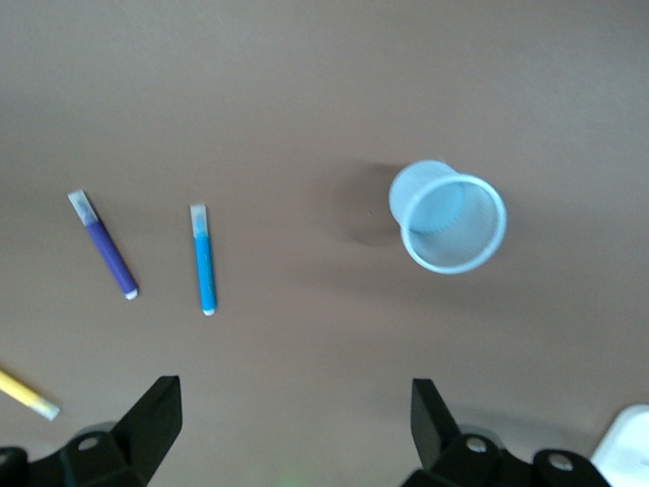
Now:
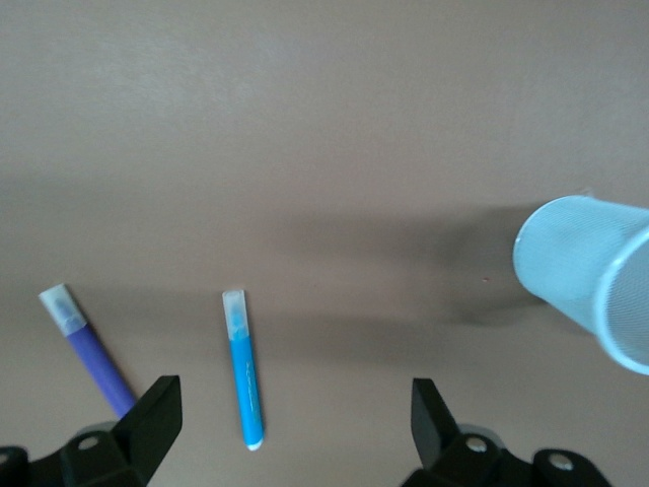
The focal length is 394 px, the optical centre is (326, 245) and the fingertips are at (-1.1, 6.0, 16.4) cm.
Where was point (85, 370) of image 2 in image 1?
[97, 252]
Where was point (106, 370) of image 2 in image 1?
[112, 255]
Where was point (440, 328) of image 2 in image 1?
[338, 244]
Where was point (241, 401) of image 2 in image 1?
[201, 280]
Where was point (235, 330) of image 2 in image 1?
[198, 231]
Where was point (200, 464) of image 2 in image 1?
[172, 322]
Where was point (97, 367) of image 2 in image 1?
[106, 252]
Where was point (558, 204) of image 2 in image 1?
[417, 165]
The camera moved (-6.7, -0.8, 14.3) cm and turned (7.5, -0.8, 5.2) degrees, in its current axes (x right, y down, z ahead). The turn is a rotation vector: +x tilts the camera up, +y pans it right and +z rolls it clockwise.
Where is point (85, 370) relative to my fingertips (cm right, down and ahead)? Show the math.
Match in image 1: (97, 252)
Lens distortion: small
With the camera's turn undone = (97, 252) rotated by (-7.5, 0.8, -5.2) degrees = (105, 324)
Shift in y = 324 - 370 = -46 px
Pixels from centre = 324 - 245 = 79 px
Depth = (focal length × move down - pixels from centre × move ahead) / shift = (394 × (-0.8) - 79 × 14.3) / (-46) = (-315.2 - 1129.7) / (-46) = -1444.9 / (-46) = 31.4 cm
Right of the camera ≈ -19.5 cm
Down from the camera ≈ 10.1 cm
Offset = (right, down, depth) - fingertips = (-19.5, 10.1, 31.4) - (-1.1, 6.0, 16.4) = (-18.4, 4.1, 15.0) cm
If I closed now, would that point be between the fingertips? no
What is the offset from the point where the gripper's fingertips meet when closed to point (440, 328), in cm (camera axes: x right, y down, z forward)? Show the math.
Match in image 1: (338, 244)
Lens distortion: small
With the camera's turn undone = (338, 244) rotated by (-7.5, 0.8, -5.2) degrees = (346, 294)
Shift in x = 346 - 440 = -94 px
Pixels from centre = 346 - 326 = 20 px
Depth = (focal length × move right - pixels from centre × move ahead) / shift = (394 × (-6.7) - 20 × 14.3) / (-94) = (-2639.8 - 286) / (-94) = -2925.8 / (-94) = 31.1 cm
Right of the camera = (x - centre x) × depth / focal length = (440 - 326) × 31.1 / 394 = 9.0 cm
Down from the camera = (y - centre y) × depth / focal length = (328 - 245) × 31.1 / 394 = 6.6 cm
Offset = (right, down, depth) - fingertips = (9.0, 6.6, 31.1) - (-1.1, 6.0, 16.4) = (10.1, 0.6, 14.7) cm
If I closed now, would that point be between the fingertips? no
